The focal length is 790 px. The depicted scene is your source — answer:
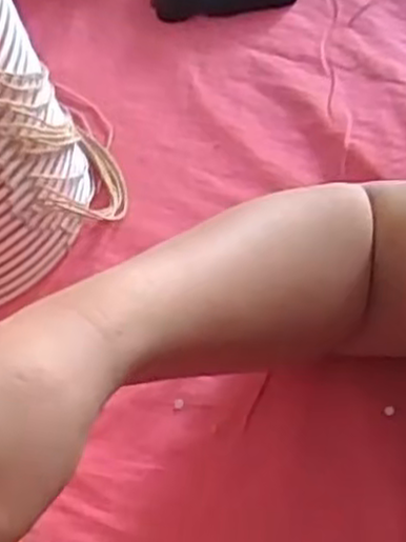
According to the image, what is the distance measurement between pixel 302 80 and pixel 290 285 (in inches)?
10.33

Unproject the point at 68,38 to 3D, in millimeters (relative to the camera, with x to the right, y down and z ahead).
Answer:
(-95, -165, 603)

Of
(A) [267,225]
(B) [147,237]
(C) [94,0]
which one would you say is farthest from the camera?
(C) [94,0]

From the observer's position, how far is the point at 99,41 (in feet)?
2.000

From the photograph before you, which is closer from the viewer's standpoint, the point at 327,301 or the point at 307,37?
the point at 327,301

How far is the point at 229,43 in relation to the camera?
58.9cm

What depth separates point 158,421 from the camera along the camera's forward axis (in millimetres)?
426

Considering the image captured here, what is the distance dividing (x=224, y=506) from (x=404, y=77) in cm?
31.9

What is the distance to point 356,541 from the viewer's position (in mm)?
375

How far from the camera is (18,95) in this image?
42.4cm

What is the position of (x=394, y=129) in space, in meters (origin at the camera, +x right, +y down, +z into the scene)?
(0.124, -0.090, 0.516)

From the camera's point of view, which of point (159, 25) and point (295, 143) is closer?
point (295, 143)

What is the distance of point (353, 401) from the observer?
414 mm

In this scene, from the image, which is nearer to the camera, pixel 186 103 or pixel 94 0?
pixel 186 103

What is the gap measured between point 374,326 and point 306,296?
7.3cm

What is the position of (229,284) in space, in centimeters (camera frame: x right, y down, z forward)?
(1.1, 0.6, 31.8)

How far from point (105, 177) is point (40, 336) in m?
0.298

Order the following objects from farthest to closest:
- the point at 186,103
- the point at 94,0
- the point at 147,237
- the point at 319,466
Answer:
the point at 94,0 > the point at 186,103 > the point at 147,237 > the point at 319,466

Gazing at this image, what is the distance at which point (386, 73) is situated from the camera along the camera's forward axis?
1.810 ft

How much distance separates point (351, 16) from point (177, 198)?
207 mm

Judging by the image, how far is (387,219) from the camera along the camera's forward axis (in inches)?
15.41

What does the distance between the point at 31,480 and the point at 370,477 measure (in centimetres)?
22.0

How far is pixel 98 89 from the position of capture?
1.908ft
